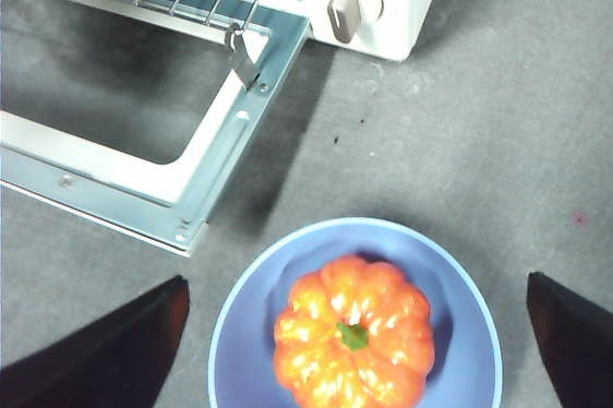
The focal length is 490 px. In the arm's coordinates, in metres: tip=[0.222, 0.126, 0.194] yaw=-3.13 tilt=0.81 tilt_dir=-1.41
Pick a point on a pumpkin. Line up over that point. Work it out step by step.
Pumpkin: at (351, 354)
Spot straight below the gripper: (395, 337)
Offset right in the picture ≈ -0.021 m
Offset up in the picture ≈ -0.007 m
Picture right, in the arm's axes = (cos(yaw), sin(yaw)) = (cos(-3.13), sin(-3.13)) = (-1.000, -0.012)
Picture up, in the arm's axes = (-sin(yaw), cos(yaw)) = (0.012, -1.000)
Move = offset right * picture right + offset up * picture up = -0.021 * (-1.000, -0.012) + (-0.007) * (0.012, -1.000) = (0.021, 0.007) m
Target = tip + move = (0.222, 0.126) + (0.021, 0.007) = (0.243, 0.133) m
Distance to move = sqrt(0.021^2 + 0.007^2) = 0.022 m
Lined up already (within 0.02 m)? 0.022 >= 0.02, so no
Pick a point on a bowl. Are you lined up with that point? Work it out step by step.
Bowl: at (458, 294)
Spot straight below the gripper: (395, 337)
Offset right in the picture ≈ 0.030 m
Offset up in the picture ≈ 0.023 m
Picture right, in the arm's axes = (cos(yaw), sin(yaw)) = (cos(-3.13), sin(-3.13)) = (-1.000, -0.012)
Picture up, in the arm's axes = (-sin(yaw), cos(yaw)) = (0.012, -1.000)
Move = offset right * picture right + offset up * picture up = 0.030 * (-1.000, -0.012) + 0.023 * (0.012, -1.000) = (-0.030, -0.023) m
Target = tip + move = (0.222, 0.126) + (-0.030, -0.023) = (0.192, 0.103) m
Distance to move = sqrt((-0.030)^2 + (-0.023)^2) = 0.038 m
Lined up (within 0.02 m)? 0.038 >= 0.02, so no
